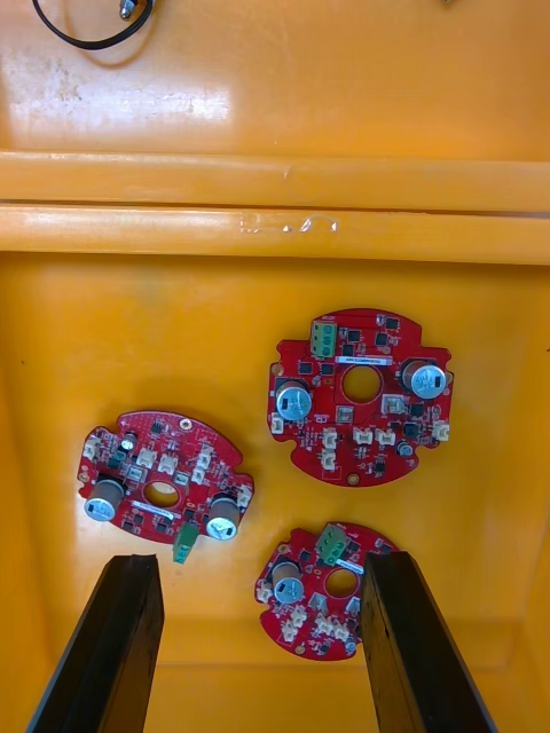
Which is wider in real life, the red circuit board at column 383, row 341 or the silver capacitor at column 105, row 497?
red circuit board

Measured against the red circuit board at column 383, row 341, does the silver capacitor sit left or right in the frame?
left

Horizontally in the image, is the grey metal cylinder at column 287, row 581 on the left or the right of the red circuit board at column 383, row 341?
left

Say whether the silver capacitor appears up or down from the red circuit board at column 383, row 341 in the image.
down

